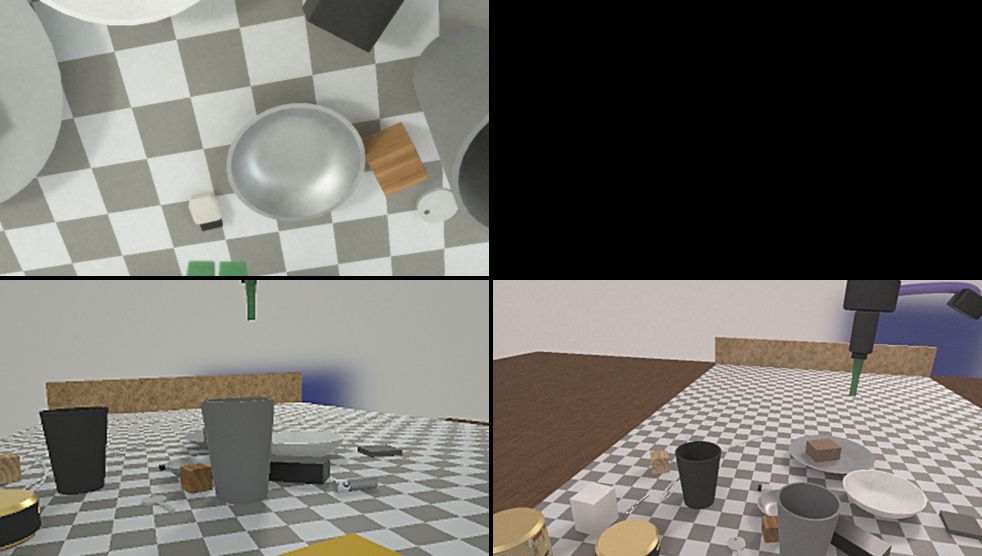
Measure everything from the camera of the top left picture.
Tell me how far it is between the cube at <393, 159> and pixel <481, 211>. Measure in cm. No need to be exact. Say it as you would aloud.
Seven centimetres.
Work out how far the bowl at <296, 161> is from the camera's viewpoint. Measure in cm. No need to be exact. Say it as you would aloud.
Thirty-nine centimetres.
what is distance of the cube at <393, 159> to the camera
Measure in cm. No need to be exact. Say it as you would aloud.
Thirty-seven centimetres.
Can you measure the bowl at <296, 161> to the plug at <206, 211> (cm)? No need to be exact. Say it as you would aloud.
Seven centimetres.
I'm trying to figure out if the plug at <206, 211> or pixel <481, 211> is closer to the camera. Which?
Pixel <481, 211>.
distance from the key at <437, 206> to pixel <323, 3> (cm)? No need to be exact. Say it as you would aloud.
Seventeen centimetres.
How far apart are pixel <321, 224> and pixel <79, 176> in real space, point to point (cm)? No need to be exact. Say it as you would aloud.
Seventeen centimetres.
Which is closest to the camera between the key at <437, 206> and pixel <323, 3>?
Pixel <323, 3>.
